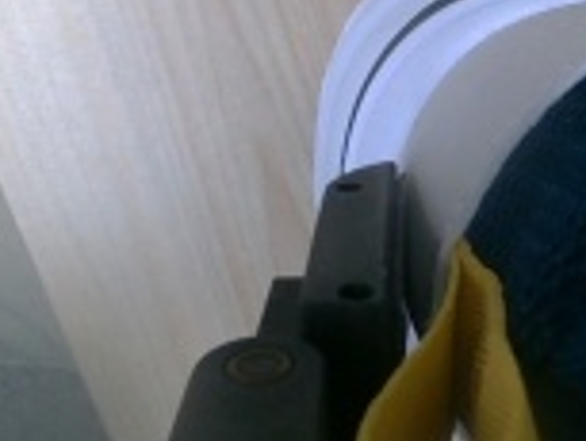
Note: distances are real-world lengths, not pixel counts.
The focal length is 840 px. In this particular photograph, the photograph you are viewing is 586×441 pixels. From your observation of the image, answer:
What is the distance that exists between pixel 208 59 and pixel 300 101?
24mm

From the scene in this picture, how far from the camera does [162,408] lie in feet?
0.787

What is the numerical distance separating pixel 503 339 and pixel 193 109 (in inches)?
5.83

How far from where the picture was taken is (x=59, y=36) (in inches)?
8.31

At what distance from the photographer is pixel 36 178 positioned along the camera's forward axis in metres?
0.224

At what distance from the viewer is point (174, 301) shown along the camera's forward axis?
8.98 inches

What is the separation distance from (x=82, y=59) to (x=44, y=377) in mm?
927

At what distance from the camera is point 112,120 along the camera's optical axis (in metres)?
0.215

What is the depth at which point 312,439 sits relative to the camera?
0.065m

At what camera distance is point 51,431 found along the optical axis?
109.9 cm

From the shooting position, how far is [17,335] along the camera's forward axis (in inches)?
12.62

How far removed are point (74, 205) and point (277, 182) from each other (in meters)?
0.054

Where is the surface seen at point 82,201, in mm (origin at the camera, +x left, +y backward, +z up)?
(53, -224, 5)

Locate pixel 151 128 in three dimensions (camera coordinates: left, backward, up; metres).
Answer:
(0.035, -0.214, 0.023)

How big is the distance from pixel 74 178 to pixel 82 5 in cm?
4.4

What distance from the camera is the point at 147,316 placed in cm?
23.1

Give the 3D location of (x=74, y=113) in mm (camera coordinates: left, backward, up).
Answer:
(54, -217, 27)
